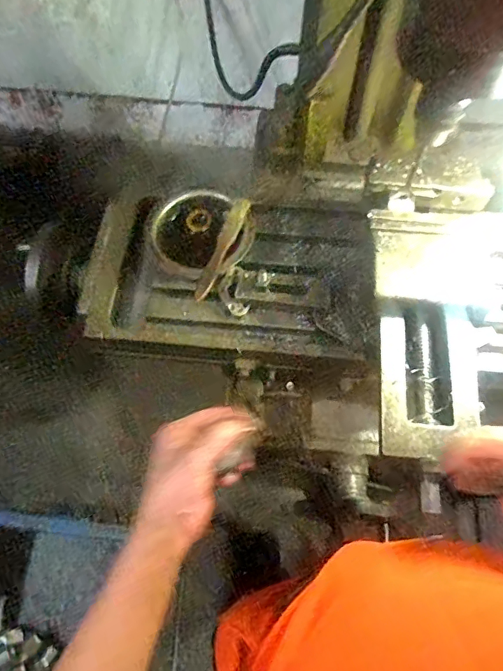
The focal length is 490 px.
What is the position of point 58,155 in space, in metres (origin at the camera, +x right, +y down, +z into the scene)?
(-0.817, -0.760, 2.054)

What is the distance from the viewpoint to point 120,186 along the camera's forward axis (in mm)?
2038

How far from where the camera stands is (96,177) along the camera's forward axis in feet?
6.835

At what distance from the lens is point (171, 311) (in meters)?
0.629

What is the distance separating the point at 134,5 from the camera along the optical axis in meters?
1.456

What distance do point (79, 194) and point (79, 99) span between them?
0.443 m

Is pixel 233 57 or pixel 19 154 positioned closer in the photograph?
pixel 233 57

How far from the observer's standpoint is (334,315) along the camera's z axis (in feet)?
1.948

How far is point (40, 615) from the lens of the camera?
2.128 ft

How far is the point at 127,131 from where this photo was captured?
1.839 metres

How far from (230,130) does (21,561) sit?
4.984 feet

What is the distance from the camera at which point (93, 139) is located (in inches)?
75.03

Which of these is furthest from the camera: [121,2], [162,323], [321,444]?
[121,2]

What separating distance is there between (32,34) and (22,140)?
0.499 metres

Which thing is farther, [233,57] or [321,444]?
[233,57]

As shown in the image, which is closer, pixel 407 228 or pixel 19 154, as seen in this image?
pixel 407 228

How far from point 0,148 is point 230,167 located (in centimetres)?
98.7

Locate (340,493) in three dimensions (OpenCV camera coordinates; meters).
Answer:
(0.133, 0.234, 0.720)

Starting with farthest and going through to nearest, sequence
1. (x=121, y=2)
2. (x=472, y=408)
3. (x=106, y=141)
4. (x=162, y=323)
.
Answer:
(x=106, y=141)
(x=121, y=2)
(x=162, y=323)
(x=472, y=408)

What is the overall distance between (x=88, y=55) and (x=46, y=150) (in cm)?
55.6

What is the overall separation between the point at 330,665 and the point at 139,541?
153 millimetres

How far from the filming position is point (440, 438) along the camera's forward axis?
45.5 cm

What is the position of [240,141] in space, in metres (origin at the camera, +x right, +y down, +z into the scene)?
(-0.038, -0.707, 1.773)
